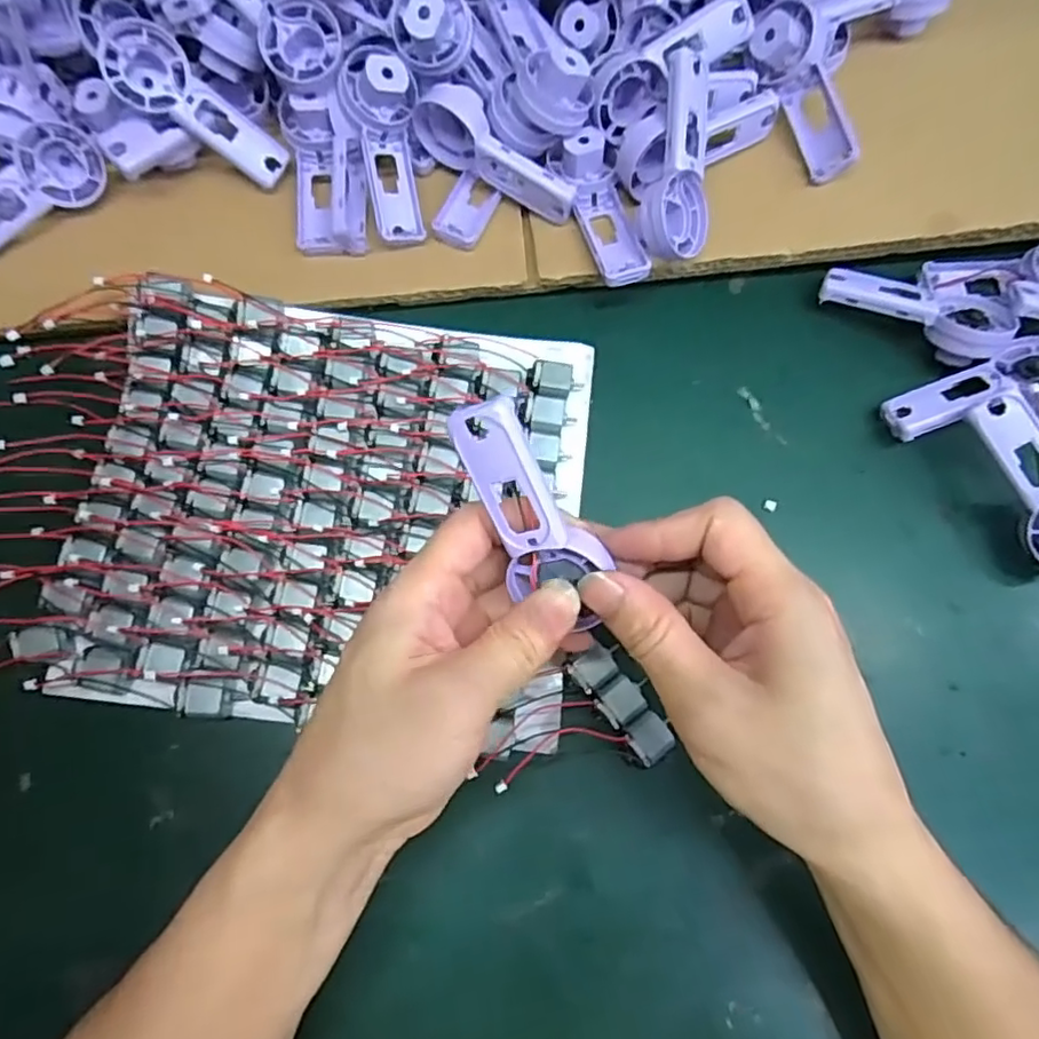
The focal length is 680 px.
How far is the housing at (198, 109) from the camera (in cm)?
35.5
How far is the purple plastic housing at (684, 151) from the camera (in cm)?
33.9
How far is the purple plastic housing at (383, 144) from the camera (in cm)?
34.8
